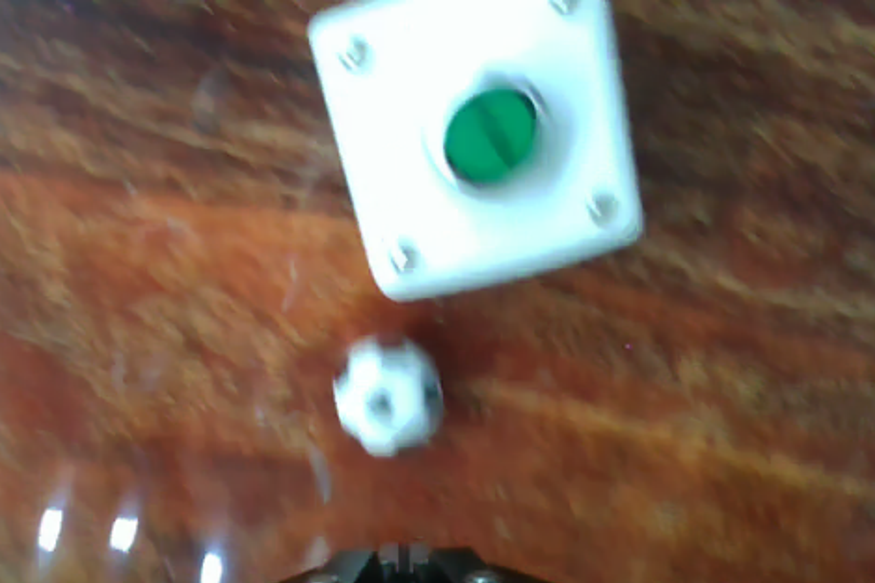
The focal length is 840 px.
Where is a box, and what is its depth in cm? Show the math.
Pixel: (473, 144)
Opposite edges: (343, 158), (624, 111)
Apparent size = √((624 - 343)² + (158 - 111)²) = 285 px
Actual size ≈ 6.6 cm
Distance = focal length · actual size / apparent size = 840 · 6.6 / 285 = 19.5 cm
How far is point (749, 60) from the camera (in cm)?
26.5
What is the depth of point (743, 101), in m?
0.268
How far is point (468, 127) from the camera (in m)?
0.188
